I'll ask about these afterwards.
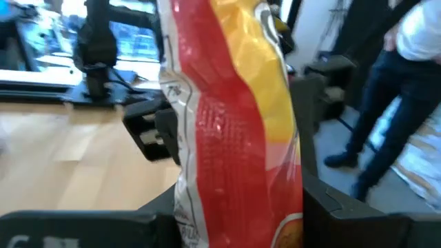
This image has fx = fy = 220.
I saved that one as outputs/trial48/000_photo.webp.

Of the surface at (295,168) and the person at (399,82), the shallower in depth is the surface at (295,168).
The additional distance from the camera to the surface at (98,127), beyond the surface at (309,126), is 32 centimeters.
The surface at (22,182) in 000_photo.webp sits 33 centimeters from the camera.
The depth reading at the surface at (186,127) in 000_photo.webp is 6 centimeters.
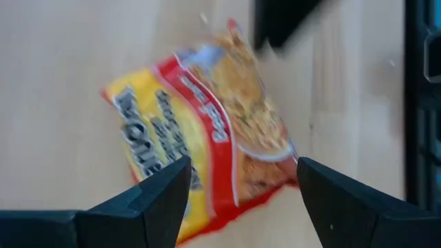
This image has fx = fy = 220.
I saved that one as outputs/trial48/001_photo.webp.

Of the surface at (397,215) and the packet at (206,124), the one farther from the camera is the packet at (206,124).
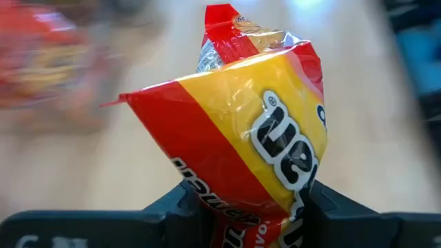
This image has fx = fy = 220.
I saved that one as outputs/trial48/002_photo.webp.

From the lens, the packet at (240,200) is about 6 centimeters away.
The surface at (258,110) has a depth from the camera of 6 centimeters.
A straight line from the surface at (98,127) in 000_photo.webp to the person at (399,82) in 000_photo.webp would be 150 centimeters long.
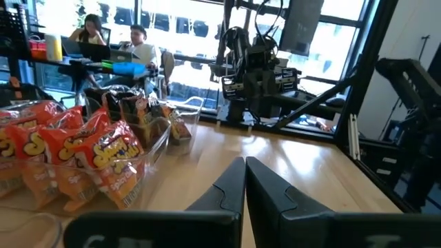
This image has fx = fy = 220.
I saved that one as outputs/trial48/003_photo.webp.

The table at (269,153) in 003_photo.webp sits 61 centimeters from the camera.
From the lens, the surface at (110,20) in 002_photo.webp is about 42 centimeters away.
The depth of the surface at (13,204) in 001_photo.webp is 17 centimeters.
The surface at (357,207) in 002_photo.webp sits 6 centimeters from the camera.
